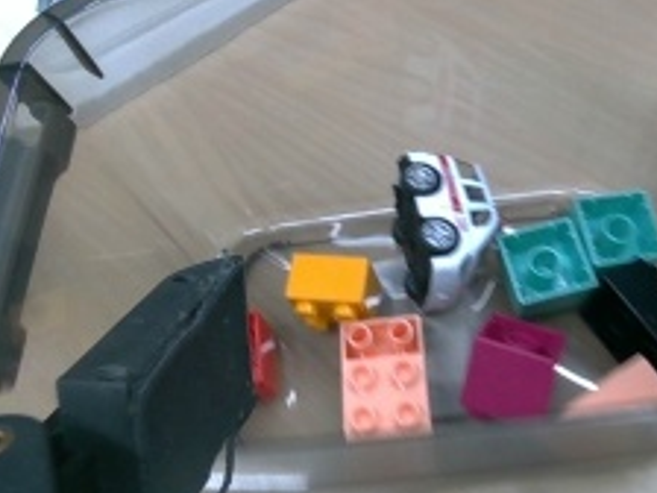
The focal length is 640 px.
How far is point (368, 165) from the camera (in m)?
0.299
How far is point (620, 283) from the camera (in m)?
0.243
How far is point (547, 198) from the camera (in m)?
0.303
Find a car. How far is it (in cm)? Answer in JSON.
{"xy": [447, 221], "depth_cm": 24.9}
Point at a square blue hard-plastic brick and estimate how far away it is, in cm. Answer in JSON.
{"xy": [549, 274], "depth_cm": 25.6}
